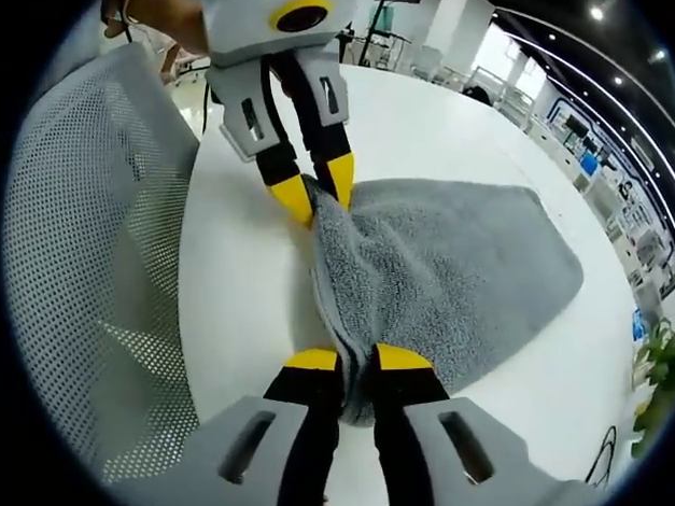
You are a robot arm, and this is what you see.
- Is the surface at column 266, row 281 farther from the camera than the surface at column 345, row 206, or is it the other way around?
a: the surface at column 266, row 281
b: the surface at column 345, row 206
- b
- Estimate how far from the lens the surface at column 245, row 295 is.
a: 0.070 meters
b: 0.462 meters
c: 0.246 meters
d: 0.131 meters
- d
- Distance of the surface at column 184, row 143 from the lens?
a: 0.088 meters
b: 0.183 meters
c: 0.383 meters
- b
- What depth would a depth sensor at the camera report for the surface at column 306, row 323?
a: 0.219 meters
b: 0.129 meters
- b
- What is the distance between the camera and the surface at column 273, row 128?
a: 0.025 meters
b: 0.055 meters
c: 0.121 meters
- c
- Camera-to-surface at column 295, row 204 range?
a: 0.147 meters
b: 0.045 meters
c: 0.081 meters
d: 0.025 meters
- a
